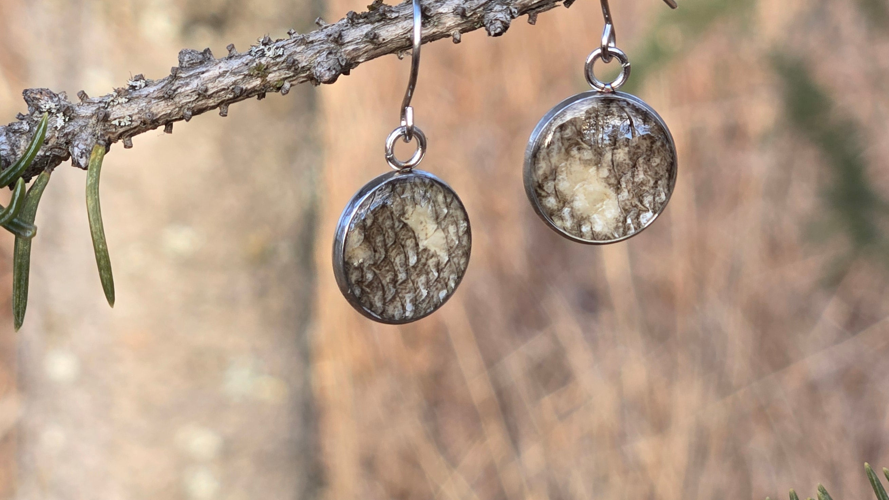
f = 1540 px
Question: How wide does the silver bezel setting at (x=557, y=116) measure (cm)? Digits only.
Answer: 1.5

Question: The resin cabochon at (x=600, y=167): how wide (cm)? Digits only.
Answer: 1.4

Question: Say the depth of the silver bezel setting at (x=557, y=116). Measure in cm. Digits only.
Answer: 14.7

